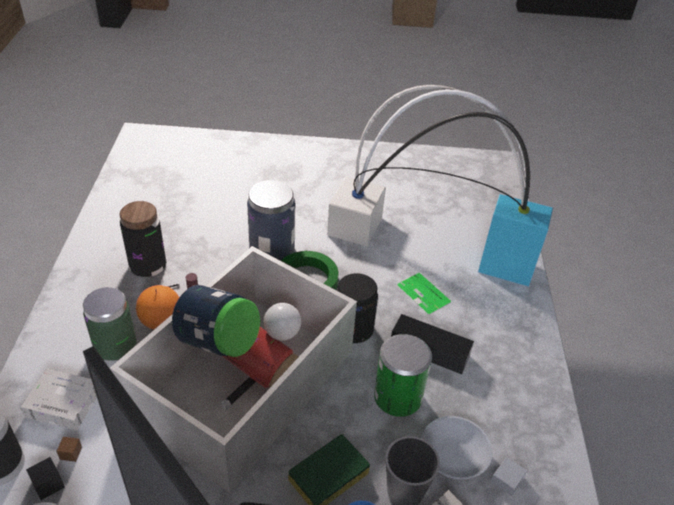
Operator: Estimate the camera's range to the cup at pixel (410, 468). Measure in cm. Digits only.
Robot: 96.7
Operator: Which is nearer to us in this shot, the jar at pixel (365, 303) or point (338, 209)?
Robot: jar at pixel (365, 303)
Operator: How much distance separates the camera from the sponge at pixel (328, 471), in cm? Digits only.
Robot: 95.2
Operator: From where this photo was taken, how far away is point (26, 488), in cm? Digits only.
Robot: 93.9
Operator: Give me the range from the camera to point (65, 274). Measure in cm. Digits only.
Robot: 122.7
Operator: What's the range from the camera to point (153, 224), in cm? Digits only.
Robot: 116.8
Operator: Please tell me the depth of point (398, 497) as seen from the camera. Measure in cm. Digits only.
Robot: 92.5
Operator: Range to point (198, 456), in cm? Digits only.
Robot: 93.9
